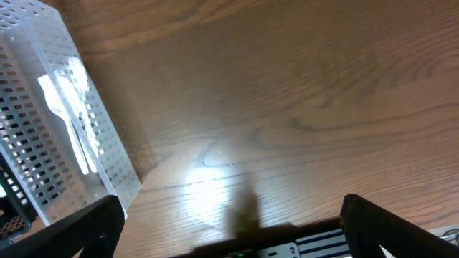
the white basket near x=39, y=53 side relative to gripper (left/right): Left.
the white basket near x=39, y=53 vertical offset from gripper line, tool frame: Up 37 millimeters.
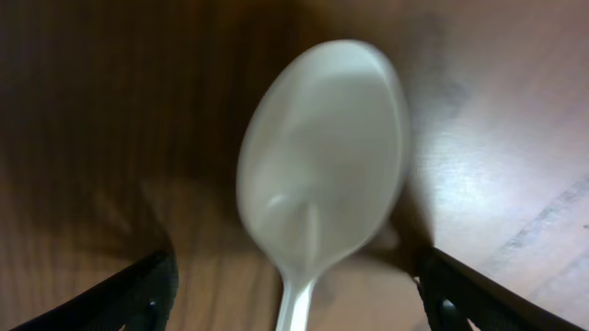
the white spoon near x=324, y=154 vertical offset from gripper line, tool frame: Up 43 millimeters.
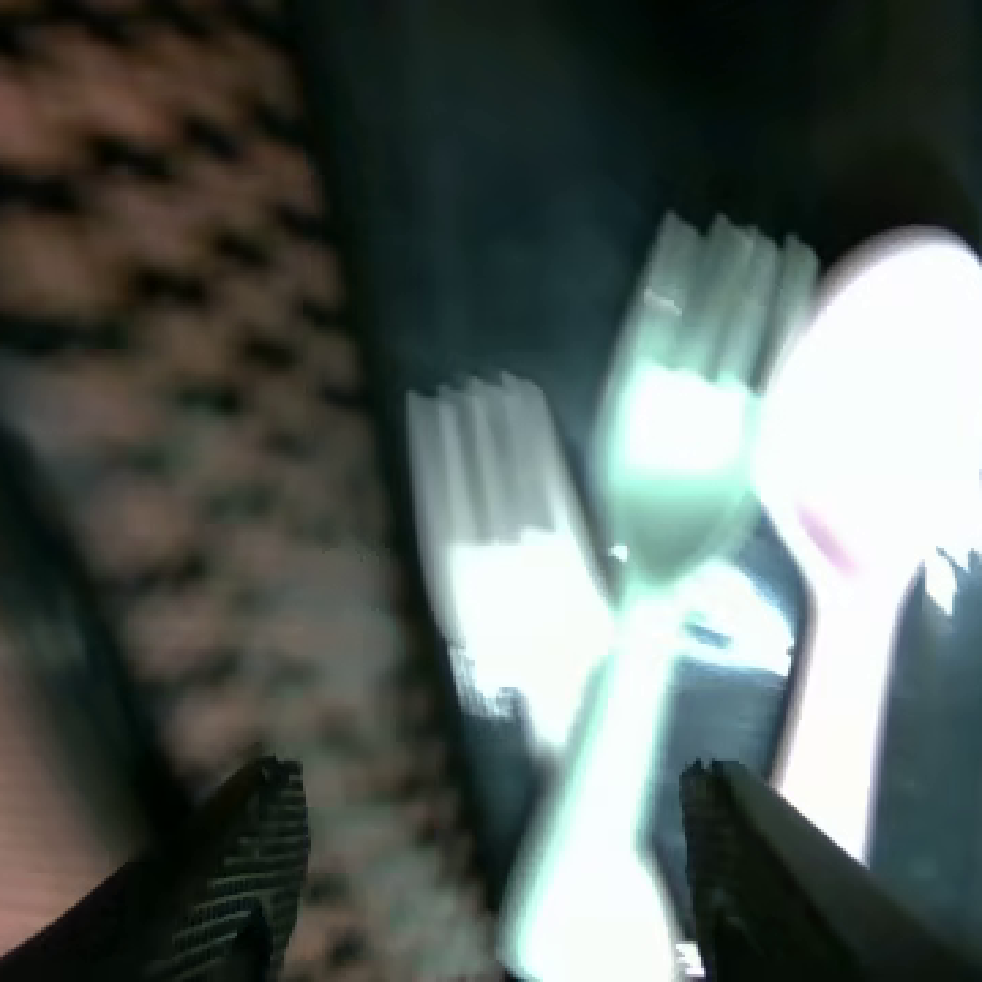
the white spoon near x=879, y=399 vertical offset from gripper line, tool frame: Up 26 millimeters.
